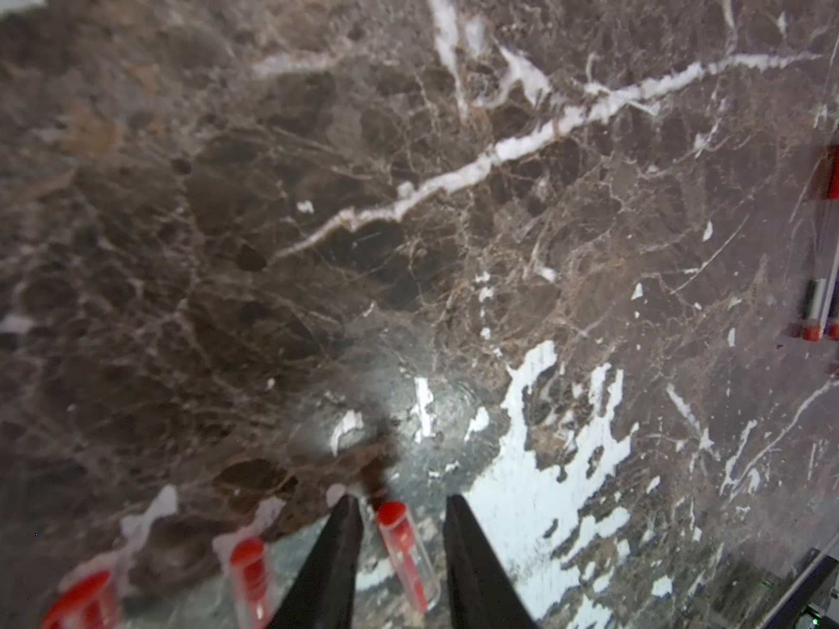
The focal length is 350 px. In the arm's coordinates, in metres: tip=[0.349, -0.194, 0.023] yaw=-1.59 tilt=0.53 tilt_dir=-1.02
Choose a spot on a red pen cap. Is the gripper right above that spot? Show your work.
Red pen cap: pixel (86, 608)
Where the gripper would land: (376, 486)
Offset right in the image ≈ -0.068 m
Offset up in the image ≈ -0.002 m
Image right, in the arm's axes = (cos(yaw), sin(yaw)) = (cos(-1.59), sin(-1.59)) = (-0.019, -1.000)
Image up, in the arm's axes = (-sin(yaw), cos(yaw)) = (1.000, -0.019)
Move = offset right × image right + offset up × image up = -0.068 × (-0.019, -1.000) + (-0.002) × (1.000, -0.019) = (-0.001, 0.068) m
Target = tip + move = (0.349, -0.194) + (-0.001, 0.068) = (0.348, -0.126) m
Length of the move = √((-0.001)² + 0.068²) = 0.068 m
Lined up (within 0.02 m)? 0.068 ≥ 0.02, so no
